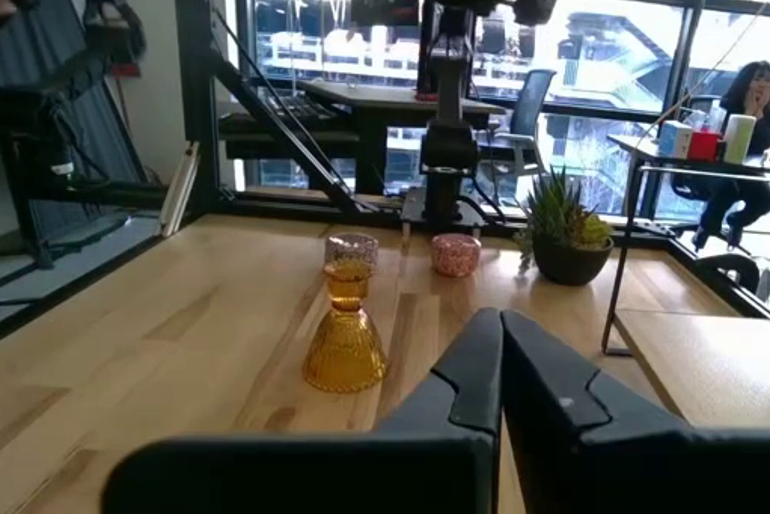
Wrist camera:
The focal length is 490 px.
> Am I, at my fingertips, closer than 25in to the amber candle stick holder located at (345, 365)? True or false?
True
